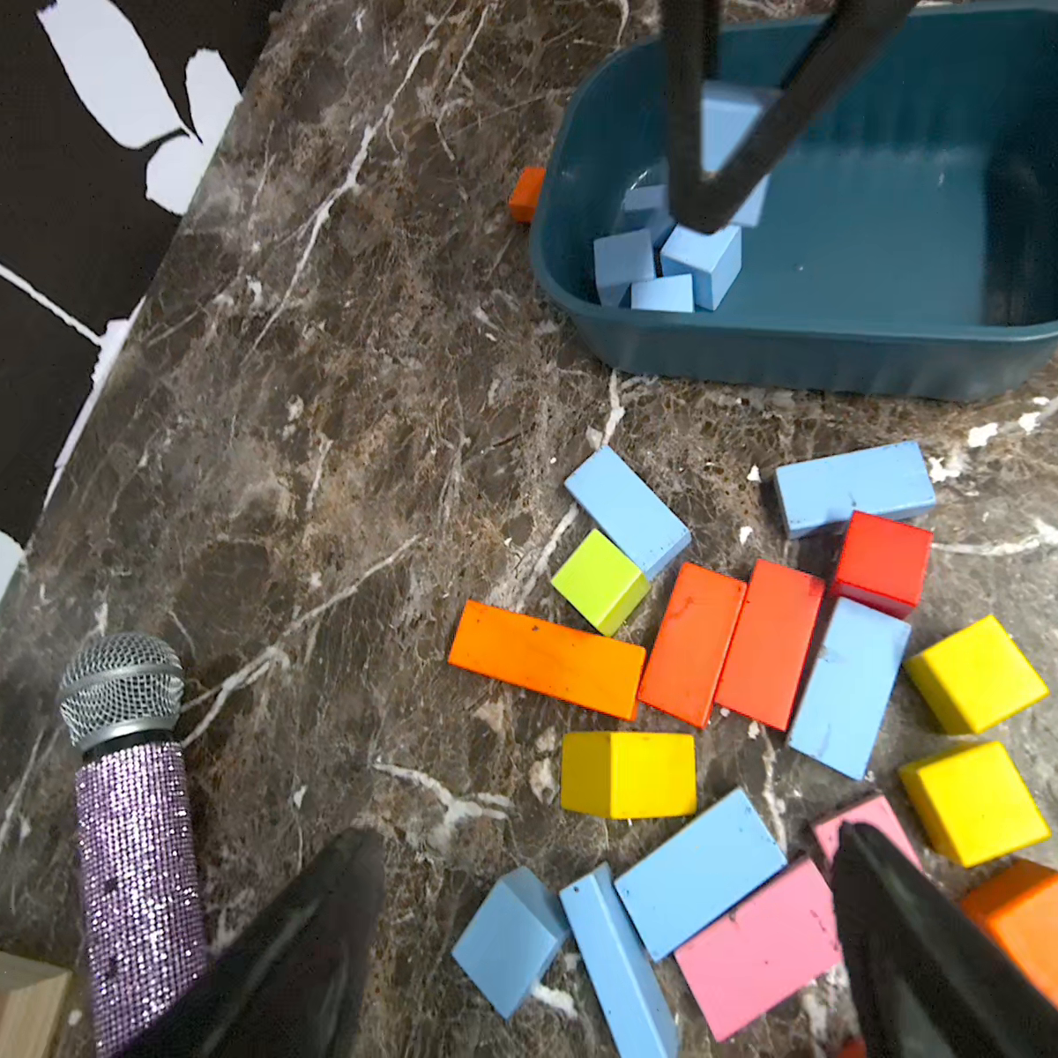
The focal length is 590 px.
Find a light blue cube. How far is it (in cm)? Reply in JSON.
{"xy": [514, 938], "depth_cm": 21.5}
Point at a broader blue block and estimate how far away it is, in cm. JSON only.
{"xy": [702, 872], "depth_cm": 22.0}
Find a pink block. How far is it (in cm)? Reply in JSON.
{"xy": [766, 949], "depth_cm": 20.8}
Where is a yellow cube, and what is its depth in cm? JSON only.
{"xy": [972, 799], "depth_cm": 19.5}
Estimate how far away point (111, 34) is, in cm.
41.3
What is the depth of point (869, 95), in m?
0.30
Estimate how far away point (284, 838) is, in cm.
27.7
